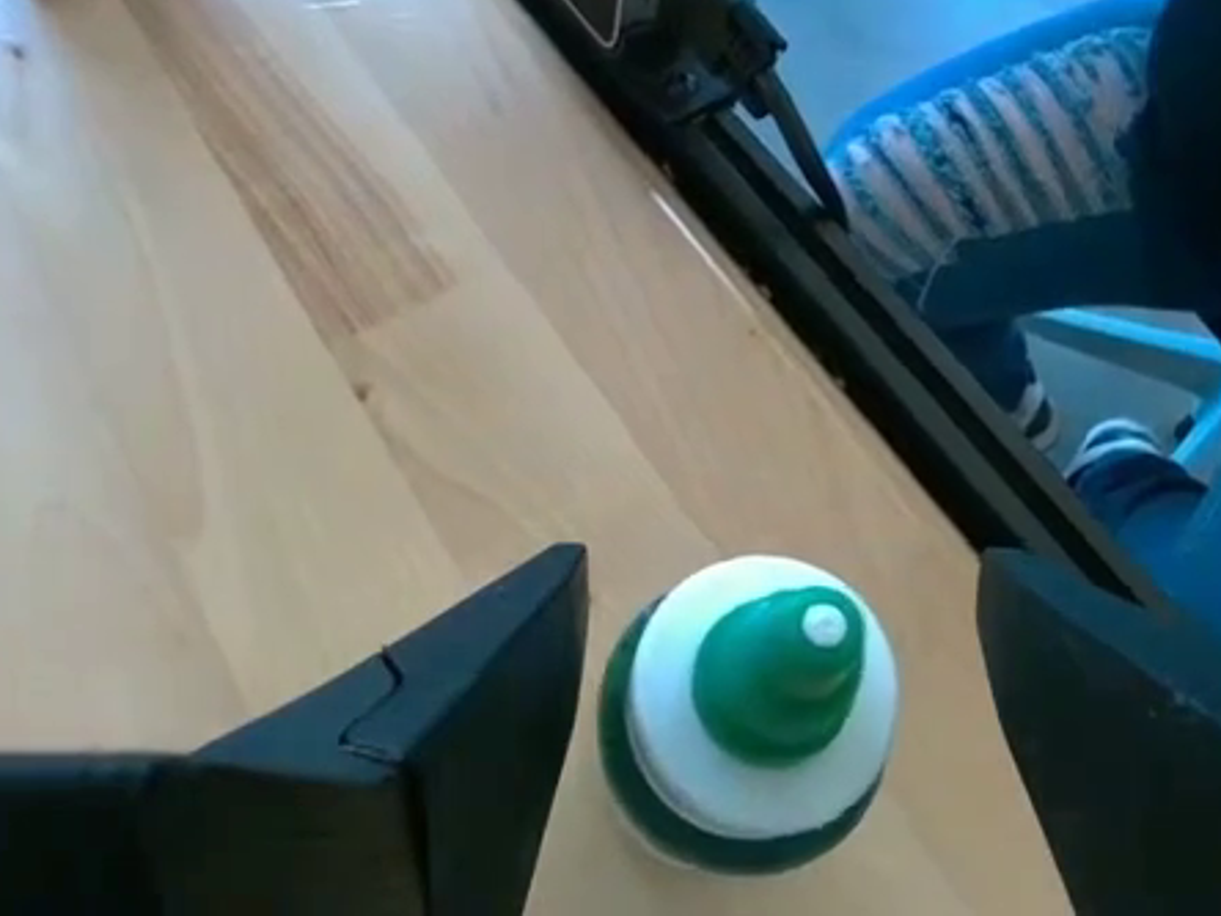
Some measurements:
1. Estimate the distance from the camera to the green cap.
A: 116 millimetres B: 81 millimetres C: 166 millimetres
B
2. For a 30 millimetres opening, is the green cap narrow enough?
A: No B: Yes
B
